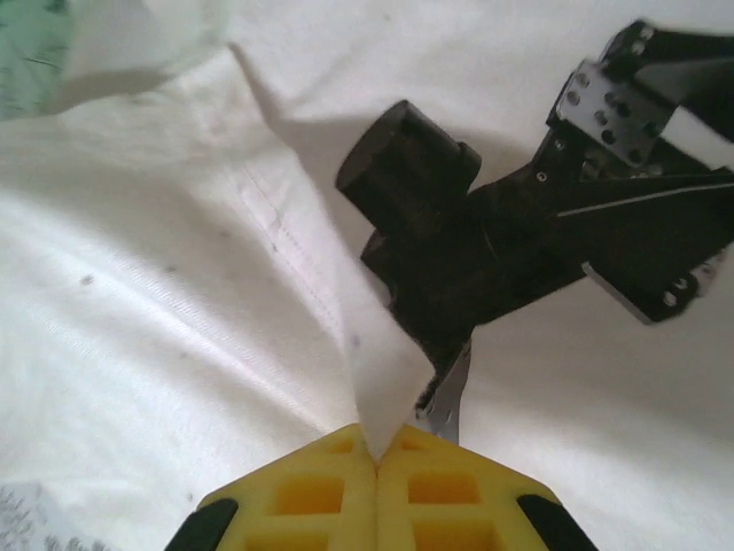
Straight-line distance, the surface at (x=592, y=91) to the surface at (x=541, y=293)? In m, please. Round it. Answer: 0.06
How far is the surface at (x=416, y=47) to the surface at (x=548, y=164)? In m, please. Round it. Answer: 0.06
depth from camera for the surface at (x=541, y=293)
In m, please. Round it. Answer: 0.12
